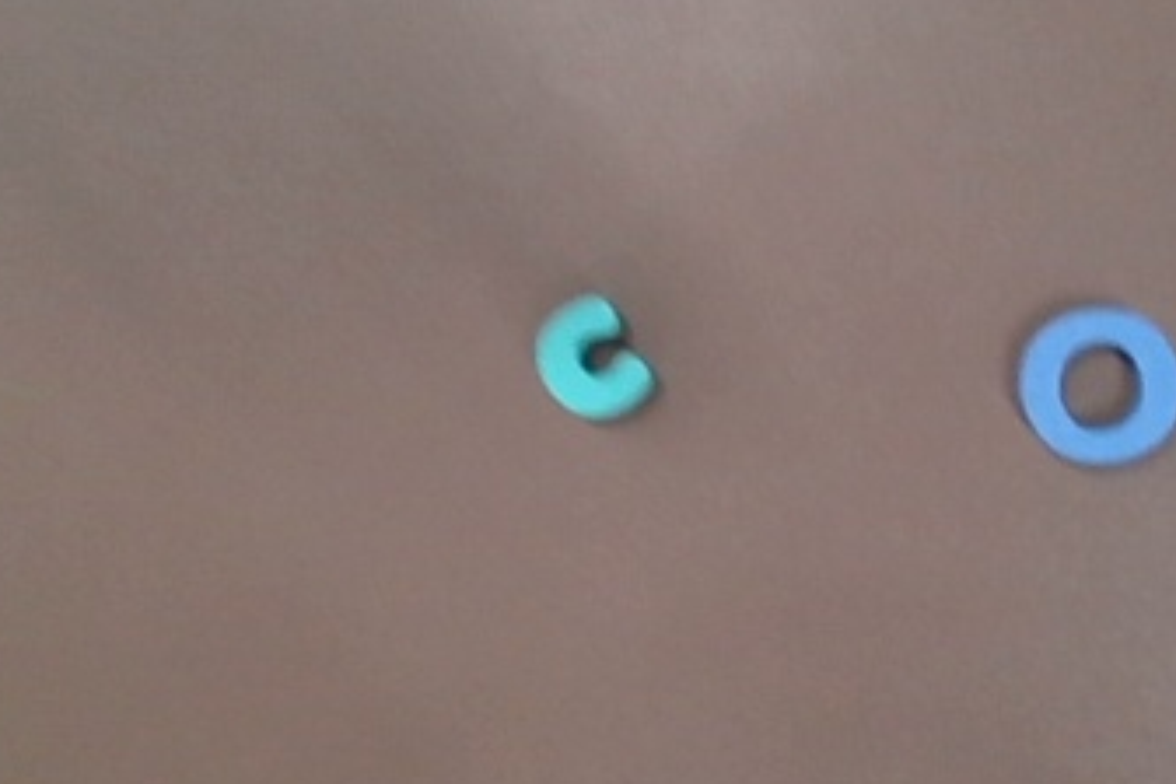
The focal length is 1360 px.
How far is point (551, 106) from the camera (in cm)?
30.3
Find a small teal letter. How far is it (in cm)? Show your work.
Pixel: (593, 358)
Endpoints: (559, 309), (622, 419)
Span in pixels = sqrt((622 - 559)^2 + (419 - 309)^2) = 127 px
True span ≈ 2.8 cm
Distance = focal length * true span / span in pixels = 1360 * 2.8 / 127 = 30.0 cm
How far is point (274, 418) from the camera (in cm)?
31.6
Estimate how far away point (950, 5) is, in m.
0.290
